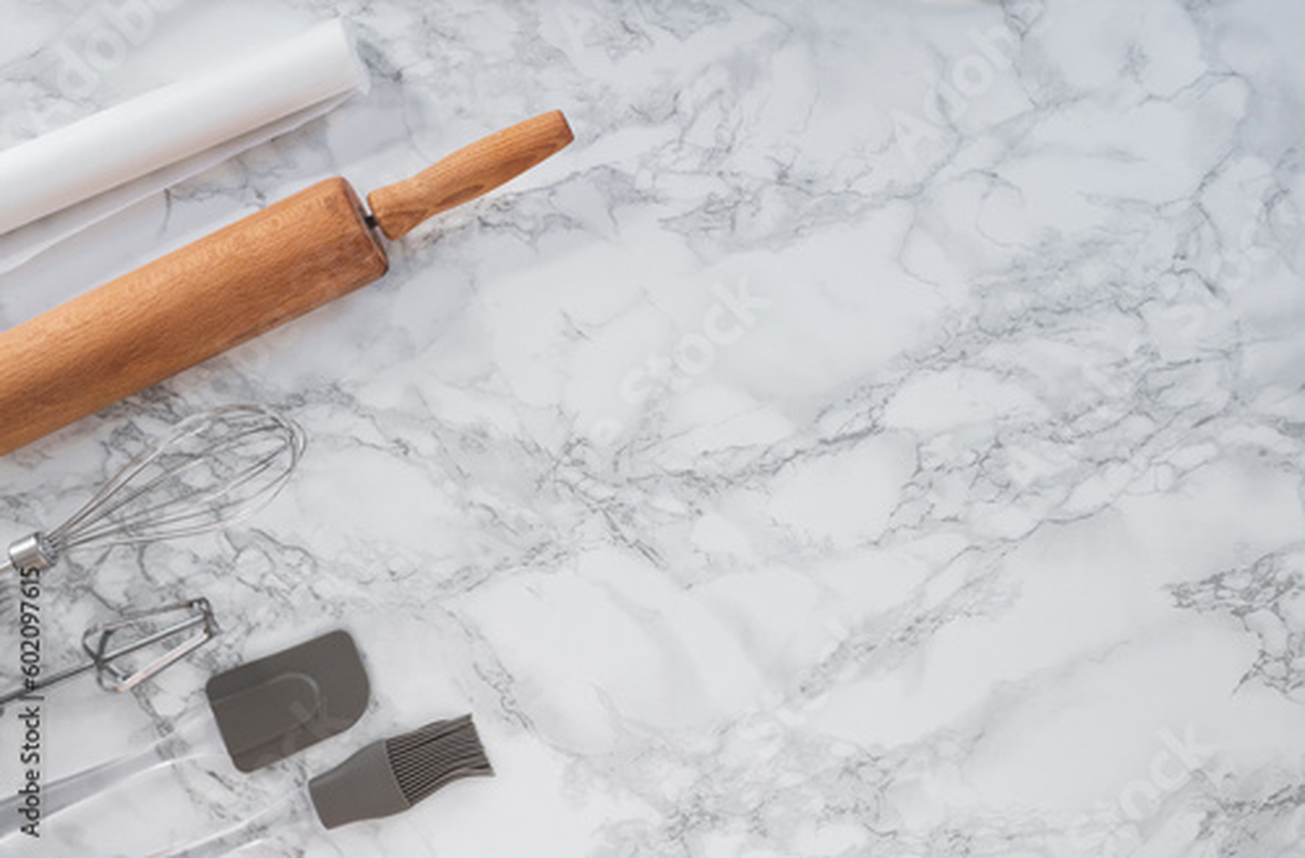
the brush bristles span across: 0.032 metres
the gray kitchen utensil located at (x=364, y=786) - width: 0.034 metres
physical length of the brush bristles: 0.047 metres
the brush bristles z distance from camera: 1.016 metres
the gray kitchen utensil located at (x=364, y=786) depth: 1.002 metres
